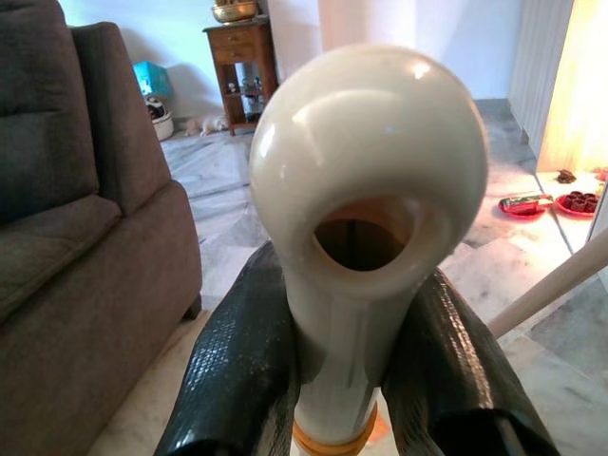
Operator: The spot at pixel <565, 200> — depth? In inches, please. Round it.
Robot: ~58 inches
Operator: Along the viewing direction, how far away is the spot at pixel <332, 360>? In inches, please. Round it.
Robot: ~3 inches
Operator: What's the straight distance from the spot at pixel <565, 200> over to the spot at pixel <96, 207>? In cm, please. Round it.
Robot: ~157 centimetres
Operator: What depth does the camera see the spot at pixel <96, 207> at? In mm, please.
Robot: ~815 millimetres
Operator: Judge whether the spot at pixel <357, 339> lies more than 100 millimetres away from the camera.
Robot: No
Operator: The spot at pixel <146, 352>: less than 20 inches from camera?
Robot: No
